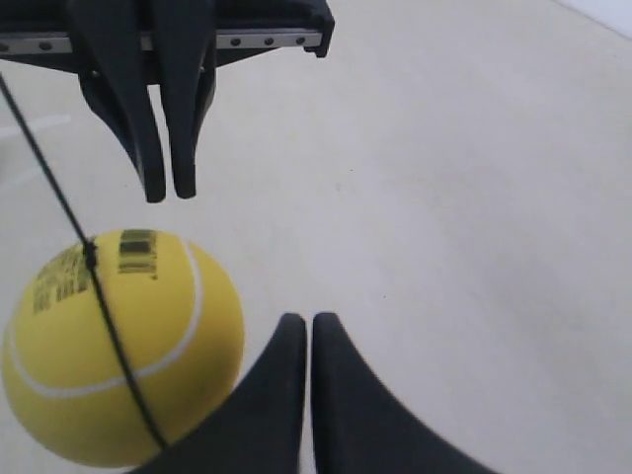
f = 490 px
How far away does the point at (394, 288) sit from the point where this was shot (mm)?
Depth: 315 millimetres.
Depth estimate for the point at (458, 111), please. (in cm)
Its depth is about 47.4 centimetres.
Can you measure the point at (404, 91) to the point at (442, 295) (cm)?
Somewhere around 26.7 centimetres.
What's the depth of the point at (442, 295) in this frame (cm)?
31.0 centimetres or so.
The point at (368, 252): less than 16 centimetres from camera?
nope
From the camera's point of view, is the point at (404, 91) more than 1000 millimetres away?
nope
